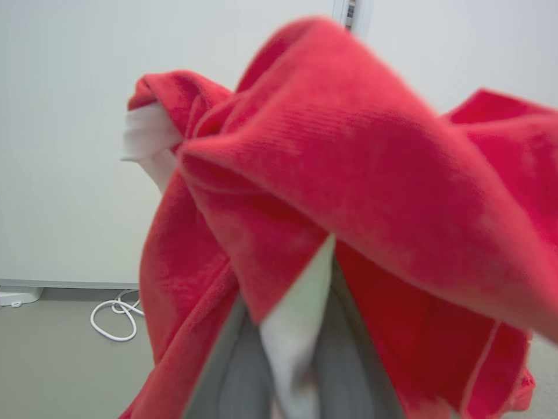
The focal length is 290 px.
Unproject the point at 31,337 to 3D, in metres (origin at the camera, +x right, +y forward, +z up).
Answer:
(-0.573, 0.665, -0.295)

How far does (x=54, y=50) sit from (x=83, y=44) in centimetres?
5.6

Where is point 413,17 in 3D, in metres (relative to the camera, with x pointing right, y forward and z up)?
(0.274, 0.552, 0.393)

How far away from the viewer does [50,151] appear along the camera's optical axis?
60.2 cm

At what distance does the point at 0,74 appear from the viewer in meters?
0.54

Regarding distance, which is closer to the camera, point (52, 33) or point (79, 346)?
point (52, 33)

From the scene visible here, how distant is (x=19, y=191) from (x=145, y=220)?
10.46 inches

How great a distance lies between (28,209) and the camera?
0.65m

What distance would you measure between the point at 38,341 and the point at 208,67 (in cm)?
71.7

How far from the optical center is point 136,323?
736 millimetres

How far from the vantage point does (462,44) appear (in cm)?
57.9

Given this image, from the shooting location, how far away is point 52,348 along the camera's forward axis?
64.6 centimetres

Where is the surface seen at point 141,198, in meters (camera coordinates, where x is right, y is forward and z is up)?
(-0.313, 0.664, 0.024)

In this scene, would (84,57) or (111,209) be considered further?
(111,209)

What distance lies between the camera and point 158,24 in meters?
0.53

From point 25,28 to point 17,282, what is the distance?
1.922ft

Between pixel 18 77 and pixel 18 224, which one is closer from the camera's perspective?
pixel 18 77

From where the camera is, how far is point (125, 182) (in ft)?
2.12

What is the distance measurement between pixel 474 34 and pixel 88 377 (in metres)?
1.09

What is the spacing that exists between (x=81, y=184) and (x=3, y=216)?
19.9cm

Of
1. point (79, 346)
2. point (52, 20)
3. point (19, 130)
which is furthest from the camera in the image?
point (79, 346)

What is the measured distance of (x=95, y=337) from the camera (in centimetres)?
68.8

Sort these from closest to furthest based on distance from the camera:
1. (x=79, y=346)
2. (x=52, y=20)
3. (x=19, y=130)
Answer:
(x=52, y=20) → (x=19, y=130) → (x=79, y=346)
